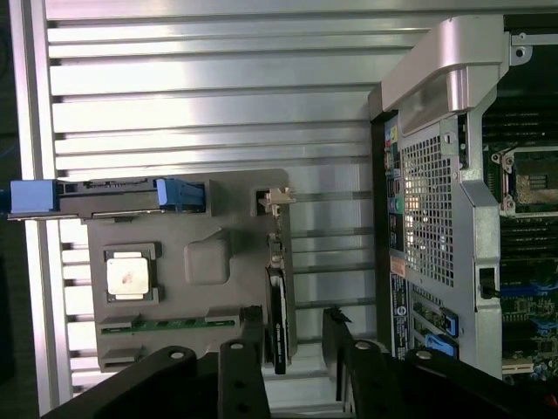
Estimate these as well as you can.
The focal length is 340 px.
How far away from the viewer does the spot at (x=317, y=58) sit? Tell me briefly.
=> Looks like 372 millimetres.
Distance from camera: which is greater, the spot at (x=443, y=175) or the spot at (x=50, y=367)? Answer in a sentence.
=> The farther one is the spot at (x=50, y=367).
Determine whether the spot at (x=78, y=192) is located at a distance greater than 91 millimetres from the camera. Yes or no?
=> yes
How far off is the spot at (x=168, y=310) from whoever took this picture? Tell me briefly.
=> Approximately 366 millimetres.
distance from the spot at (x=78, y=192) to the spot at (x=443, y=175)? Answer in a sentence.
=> They're about 249 millimetres apart.
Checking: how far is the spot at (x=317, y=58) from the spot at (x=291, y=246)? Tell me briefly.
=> Straight line: 207 millimetres.
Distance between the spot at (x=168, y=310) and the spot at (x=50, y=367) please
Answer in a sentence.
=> The distance is about 146 millimetres.
